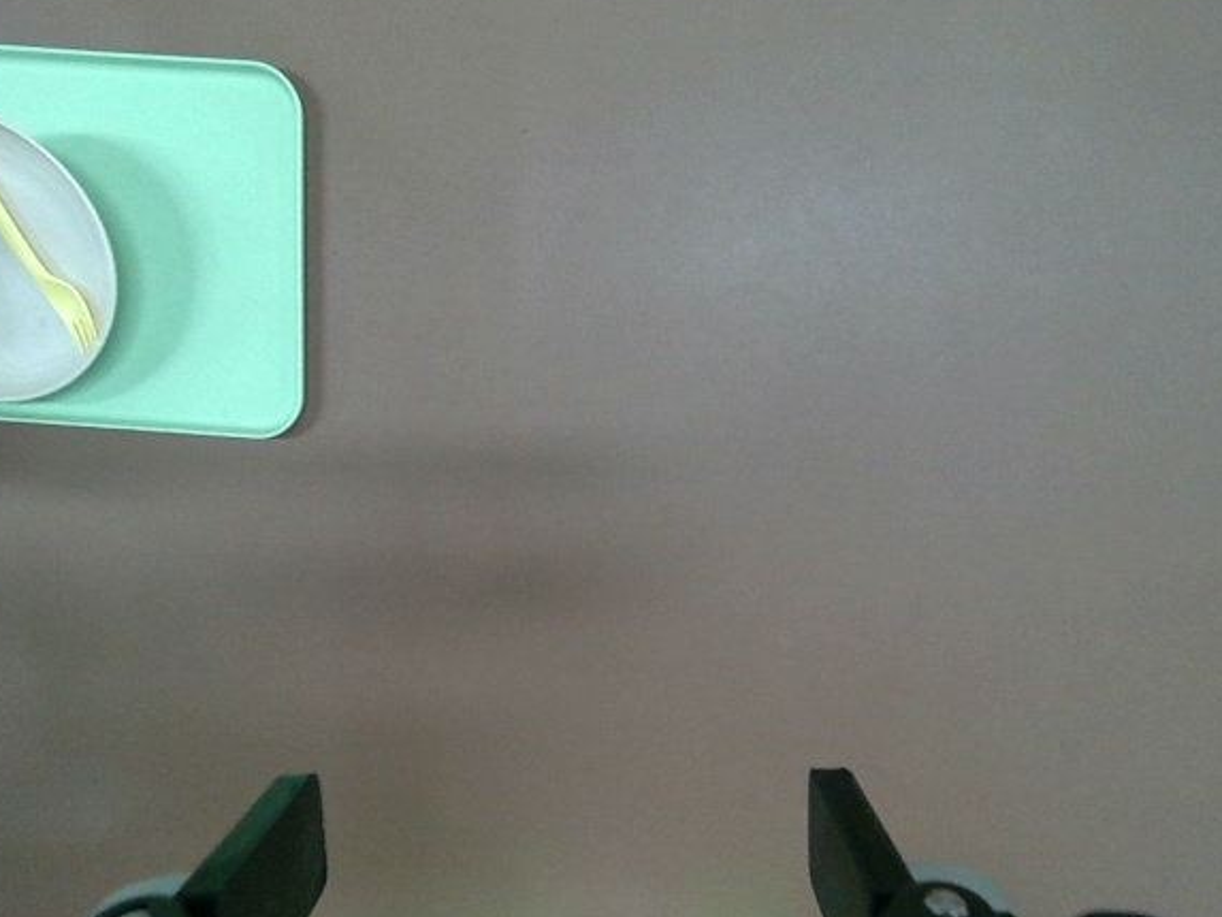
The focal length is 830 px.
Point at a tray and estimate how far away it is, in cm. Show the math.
Location: (182, 148)
Edge pixels: (119, 54), (119, 427)
Size in the image = 427 - 54 = 373 px
Physical size: about 26.7 cm
Distance from the camera = focal length * physical size / size in the image = 830 * 26.7 / 373 = 59.4 cm
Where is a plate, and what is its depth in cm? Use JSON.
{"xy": [22, 357], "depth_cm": 61.9}
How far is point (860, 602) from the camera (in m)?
0.628
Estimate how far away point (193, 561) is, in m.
0.647
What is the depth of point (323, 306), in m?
0.606
